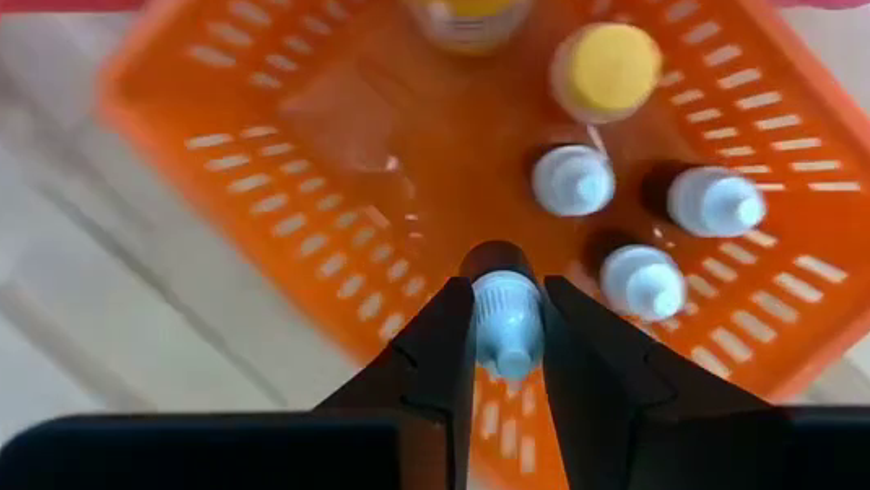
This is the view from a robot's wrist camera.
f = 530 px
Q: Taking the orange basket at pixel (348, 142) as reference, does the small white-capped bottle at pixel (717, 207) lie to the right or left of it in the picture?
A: right
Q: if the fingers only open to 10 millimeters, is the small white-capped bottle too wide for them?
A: yep
